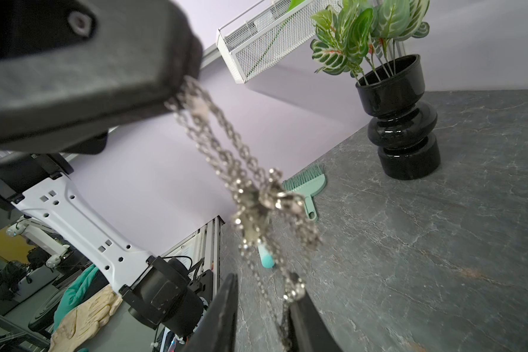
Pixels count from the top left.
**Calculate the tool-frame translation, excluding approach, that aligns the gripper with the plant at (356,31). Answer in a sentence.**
Centering the claw on the plant at (356,31) means moving it 14 centimeters right and 13 centimeters up.

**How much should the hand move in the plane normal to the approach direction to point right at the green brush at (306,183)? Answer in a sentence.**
It's 12 centimeters right and 16 centimeters down in the gripper's frame.

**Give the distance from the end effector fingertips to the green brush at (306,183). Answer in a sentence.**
The distance from the fingertips to the green brush at (306,183) is 44 centimeters.

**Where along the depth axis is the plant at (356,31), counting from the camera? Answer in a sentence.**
The range from the camera to the plant at (356,31) is 29 centimeters.

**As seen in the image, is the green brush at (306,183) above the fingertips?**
Yes.

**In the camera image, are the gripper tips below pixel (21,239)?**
Yes.

